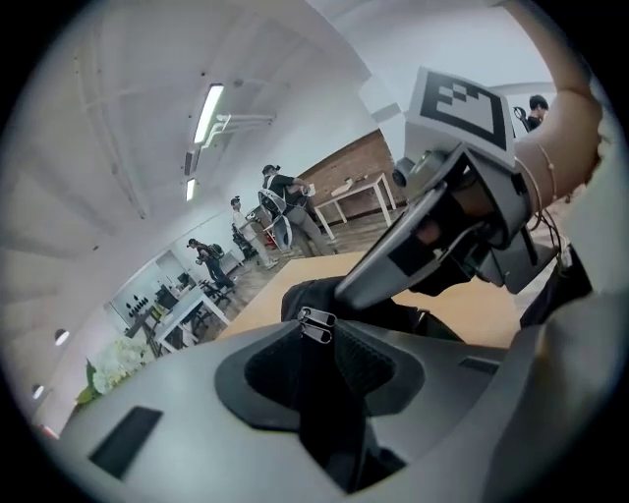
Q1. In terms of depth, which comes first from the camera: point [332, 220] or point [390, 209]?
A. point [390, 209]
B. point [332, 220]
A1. A.

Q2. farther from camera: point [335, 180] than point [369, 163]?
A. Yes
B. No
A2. A.

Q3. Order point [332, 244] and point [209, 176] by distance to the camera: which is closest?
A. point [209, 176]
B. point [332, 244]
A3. B.

